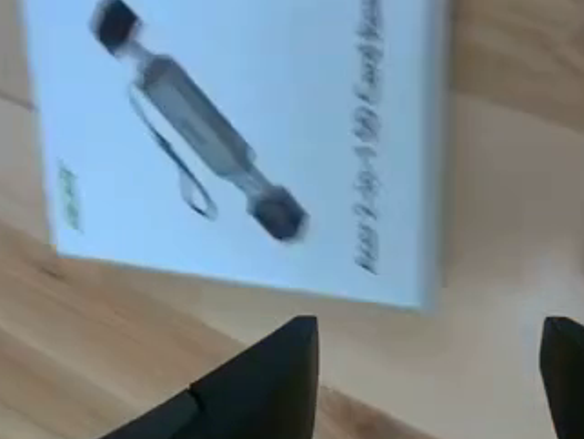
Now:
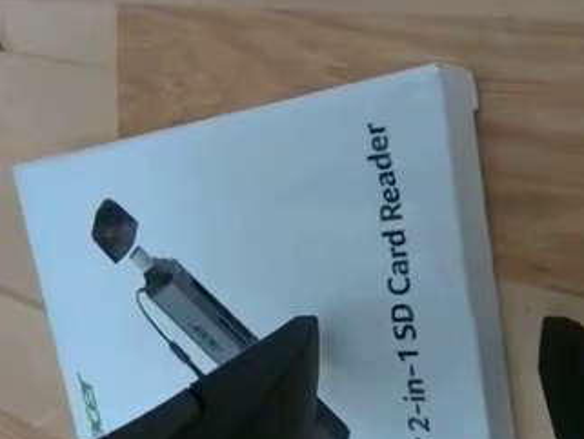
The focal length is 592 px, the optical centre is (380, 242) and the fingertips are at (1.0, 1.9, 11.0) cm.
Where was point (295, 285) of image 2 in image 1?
[275, 84]
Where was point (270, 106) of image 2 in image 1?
out of view
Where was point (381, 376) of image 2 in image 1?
[335, 166]
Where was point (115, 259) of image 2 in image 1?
[110, 51]
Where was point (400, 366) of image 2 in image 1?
[355, 160]
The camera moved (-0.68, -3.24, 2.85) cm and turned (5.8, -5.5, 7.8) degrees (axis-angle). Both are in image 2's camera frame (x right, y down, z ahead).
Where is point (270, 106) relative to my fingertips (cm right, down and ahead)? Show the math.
Same point in image 1: out of view, so can't triangulate
Estimated depth ~ 11.7 cm
Right of the camera = (x - centre x) * depth / focal length = (270 - 380) * 11.7 / 592 = -2.2 cm
Down from the camera = (y - centre y) * depth / focal length = (106 - 242) * 11.7 / 592 = -2.7 cm
Offset = (right, down, depth) - fingertips = (-2.2, -2.7, 11.7) - (1.0, 1.9, 11.0) = (-3.2, -4.6, 0.7) cm
Between the fingers? no
